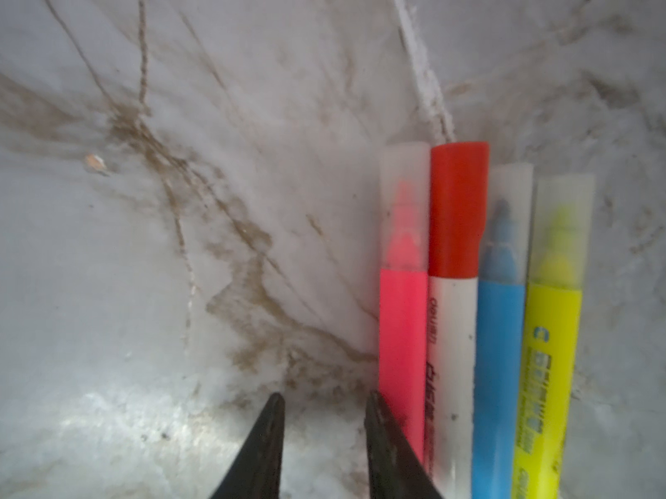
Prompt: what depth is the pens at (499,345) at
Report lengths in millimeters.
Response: About 94 mm

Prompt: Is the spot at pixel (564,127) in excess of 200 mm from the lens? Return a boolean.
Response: False

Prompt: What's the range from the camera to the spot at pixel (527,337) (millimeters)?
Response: About 103 mm

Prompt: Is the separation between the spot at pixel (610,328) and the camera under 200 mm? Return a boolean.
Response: True

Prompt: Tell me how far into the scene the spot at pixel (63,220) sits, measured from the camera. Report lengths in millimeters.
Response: About 81 mm

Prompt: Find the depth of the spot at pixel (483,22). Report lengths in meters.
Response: About 0.095 m

